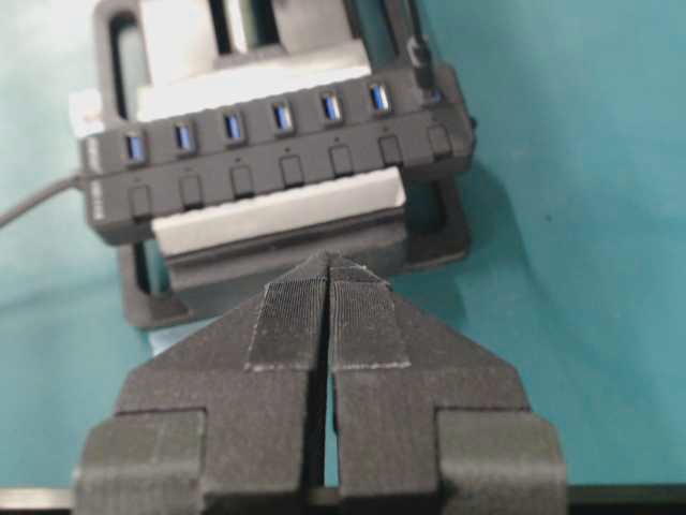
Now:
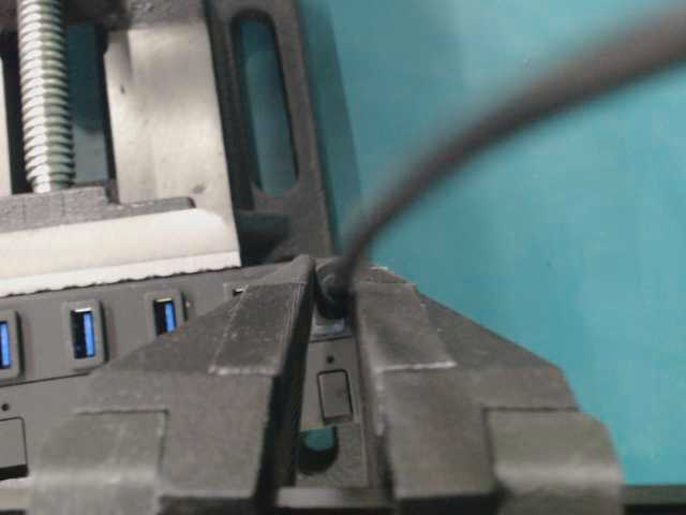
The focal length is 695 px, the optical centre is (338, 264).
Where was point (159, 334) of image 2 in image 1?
[324, 115]
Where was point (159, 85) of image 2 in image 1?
out of view
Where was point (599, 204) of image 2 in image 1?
[619, 54]
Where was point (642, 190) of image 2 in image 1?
[651, 41]
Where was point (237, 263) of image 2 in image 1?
[369, 73]
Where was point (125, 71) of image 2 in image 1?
out of view
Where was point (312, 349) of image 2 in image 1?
[422, 115]
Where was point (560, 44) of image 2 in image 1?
out of view
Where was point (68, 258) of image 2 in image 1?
[264, 80]
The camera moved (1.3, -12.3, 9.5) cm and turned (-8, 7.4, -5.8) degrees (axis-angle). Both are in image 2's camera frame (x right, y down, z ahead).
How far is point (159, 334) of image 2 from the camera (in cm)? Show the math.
In image 1: (324, 115)
Lens distortion: small
Corrected for the turn = (324, 115) rotated by (8, -7.4, 5.8) degrees = (252, 2)
Disparity in y = 2 - 334 = -332 px
Pixels from centre = 2 - 264 = -262 px
Depth = (focal length * move down - pixels from centre * move ahead) / disparity = (695 * (-12.3) - (-262) * 9.5) / (-332) = (-8548.5 - (-2489)) / (-332) = -6059.5 / (-332) = 18.3 cm
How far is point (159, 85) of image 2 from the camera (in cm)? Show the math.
In image 1: out of view, so can't triangulate
Depth by eye ≈ 22.4 cm
